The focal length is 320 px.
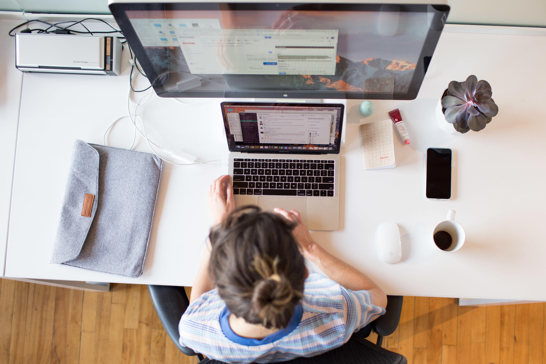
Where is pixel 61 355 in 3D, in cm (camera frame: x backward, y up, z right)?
(-160, -87, -106)

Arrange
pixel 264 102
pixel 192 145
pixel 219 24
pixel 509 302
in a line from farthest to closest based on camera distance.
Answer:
pixel 509 302, pixel 192 145, pixel 264 102, pixel 219 24

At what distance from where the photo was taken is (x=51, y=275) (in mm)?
1000

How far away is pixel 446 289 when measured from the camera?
96cm

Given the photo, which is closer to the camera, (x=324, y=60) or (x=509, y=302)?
(x=324, y=60)

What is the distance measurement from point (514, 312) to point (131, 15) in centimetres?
200

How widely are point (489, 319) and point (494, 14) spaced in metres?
1.38

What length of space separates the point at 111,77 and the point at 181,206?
509 millimetres

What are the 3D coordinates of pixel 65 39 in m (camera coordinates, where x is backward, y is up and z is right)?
(-1.01, 0.45, -0.65)

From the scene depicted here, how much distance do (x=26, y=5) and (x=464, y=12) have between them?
1442mm

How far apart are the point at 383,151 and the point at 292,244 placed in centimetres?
52

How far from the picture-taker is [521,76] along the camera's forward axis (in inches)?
40.7

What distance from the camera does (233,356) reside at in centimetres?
76

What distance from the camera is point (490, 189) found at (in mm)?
989

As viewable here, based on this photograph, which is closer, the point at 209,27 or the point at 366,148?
the point at 209,27

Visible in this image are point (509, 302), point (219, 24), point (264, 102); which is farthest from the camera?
point (509, 302)

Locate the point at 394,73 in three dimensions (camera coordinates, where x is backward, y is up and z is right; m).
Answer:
(-0.80, 0.27, 0.30)

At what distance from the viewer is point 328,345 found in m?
0.77

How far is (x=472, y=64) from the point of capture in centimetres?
104

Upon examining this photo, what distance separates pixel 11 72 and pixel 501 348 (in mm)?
2379

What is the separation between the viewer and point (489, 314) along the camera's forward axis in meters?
1.58

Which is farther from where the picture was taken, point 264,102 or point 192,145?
point 192,145

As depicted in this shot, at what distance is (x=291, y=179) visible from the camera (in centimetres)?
100
